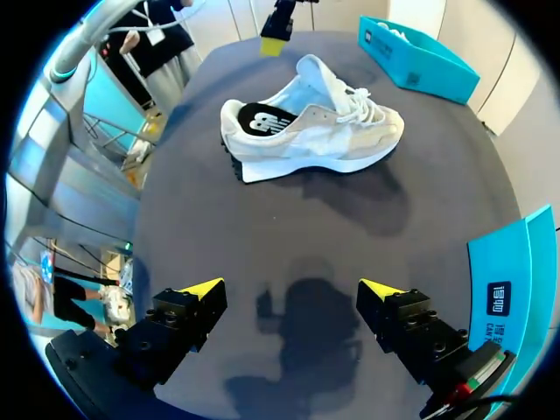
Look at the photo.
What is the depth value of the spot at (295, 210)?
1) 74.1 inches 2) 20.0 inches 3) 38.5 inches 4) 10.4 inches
4
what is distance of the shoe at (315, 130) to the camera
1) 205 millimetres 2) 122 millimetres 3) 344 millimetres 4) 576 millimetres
1
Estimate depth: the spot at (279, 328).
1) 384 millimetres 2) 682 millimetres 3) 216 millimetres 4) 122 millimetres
3
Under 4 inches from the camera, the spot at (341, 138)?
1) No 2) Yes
1
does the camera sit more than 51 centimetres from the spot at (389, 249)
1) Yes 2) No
2
